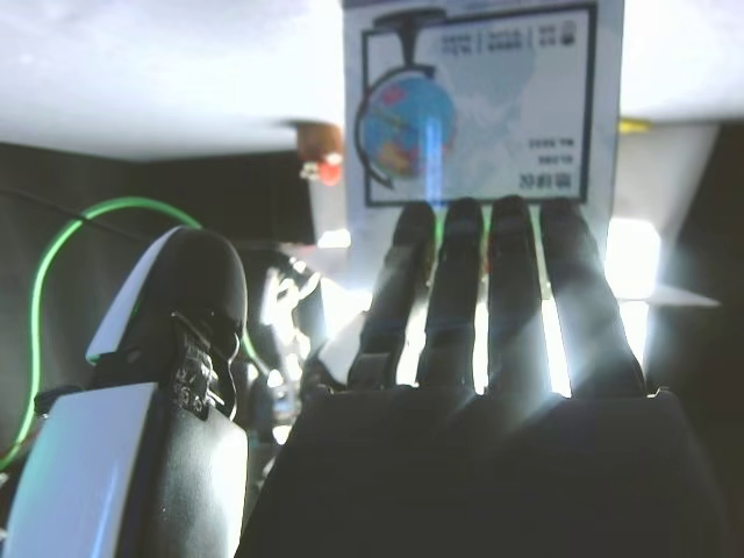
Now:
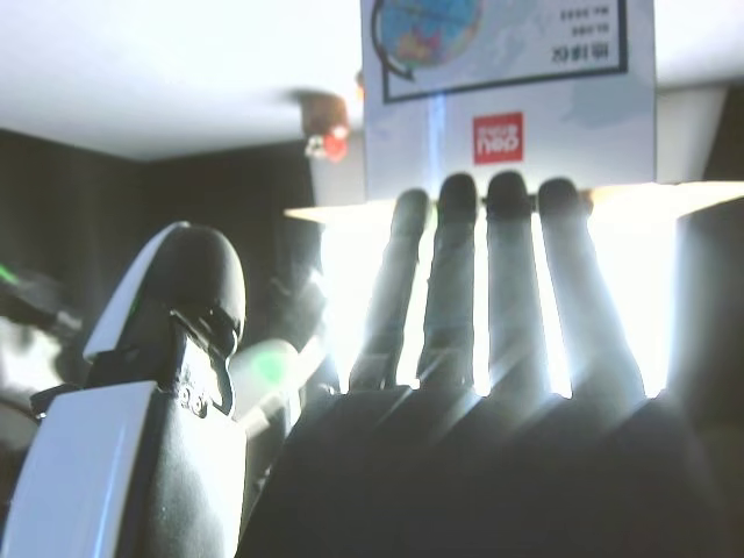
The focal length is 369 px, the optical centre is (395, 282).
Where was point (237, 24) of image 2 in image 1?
[232, 79]
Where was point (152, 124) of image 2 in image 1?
[151, 138]
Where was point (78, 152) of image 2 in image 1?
[78, 157]
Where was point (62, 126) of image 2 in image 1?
[61, 139]
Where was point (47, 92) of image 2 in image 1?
[47, 118]
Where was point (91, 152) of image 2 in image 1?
[90, 156]
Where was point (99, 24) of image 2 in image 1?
[97, 78]
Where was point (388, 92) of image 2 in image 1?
[370, 196]
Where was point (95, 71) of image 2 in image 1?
[94, 106]
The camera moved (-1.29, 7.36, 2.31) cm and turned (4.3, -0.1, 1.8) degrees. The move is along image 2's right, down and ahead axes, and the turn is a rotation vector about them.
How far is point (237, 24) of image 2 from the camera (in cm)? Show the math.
Same point in image 1: (232, 79)
Lens distortion: too large to triangulate
Depth ≈ 31.2 cm
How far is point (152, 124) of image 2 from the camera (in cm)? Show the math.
Same point in image 1: (151, 138)
Lens distortion: too large to triangulate
Depth ≈ 55.2 cm
